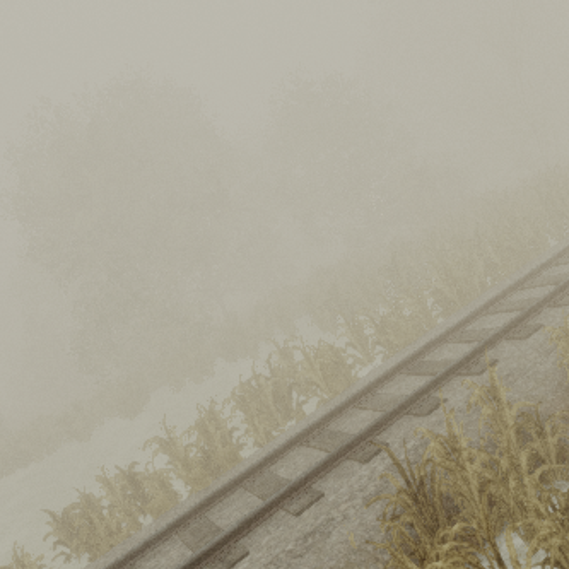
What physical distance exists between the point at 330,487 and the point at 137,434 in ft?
52.5

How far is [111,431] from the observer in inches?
975

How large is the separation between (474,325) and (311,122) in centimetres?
2328

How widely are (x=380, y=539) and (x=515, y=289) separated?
7.56 meters

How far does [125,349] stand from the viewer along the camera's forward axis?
99.2 ft

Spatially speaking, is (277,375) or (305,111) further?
(305,111)

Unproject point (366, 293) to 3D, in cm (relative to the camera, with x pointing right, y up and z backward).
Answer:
(290, -38, -1923)

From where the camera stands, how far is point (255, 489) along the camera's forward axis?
8.20 metres

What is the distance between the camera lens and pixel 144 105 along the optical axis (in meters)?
29.8

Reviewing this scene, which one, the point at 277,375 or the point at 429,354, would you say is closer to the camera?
the point at 429,354

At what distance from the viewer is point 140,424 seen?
23.0 m

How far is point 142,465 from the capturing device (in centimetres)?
1708

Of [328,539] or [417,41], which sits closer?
[328,539]

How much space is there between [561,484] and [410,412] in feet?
8.07

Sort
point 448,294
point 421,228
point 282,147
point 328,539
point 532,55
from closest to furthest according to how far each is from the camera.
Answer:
point 328,539 → point 448,294 → point 421,228 → point 282,147 → point 532,55

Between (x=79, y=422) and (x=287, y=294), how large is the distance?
38.4 feet

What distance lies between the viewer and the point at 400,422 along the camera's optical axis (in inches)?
320

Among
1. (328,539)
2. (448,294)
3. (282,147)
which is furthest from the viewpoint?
(282,147)

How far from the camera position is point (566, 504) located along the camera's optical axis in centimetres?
453

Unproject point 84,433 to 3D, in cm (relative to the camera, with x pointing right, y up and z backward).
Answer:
(-879, -663, -2380)

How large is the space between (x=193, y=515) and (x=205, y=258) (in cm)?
2172
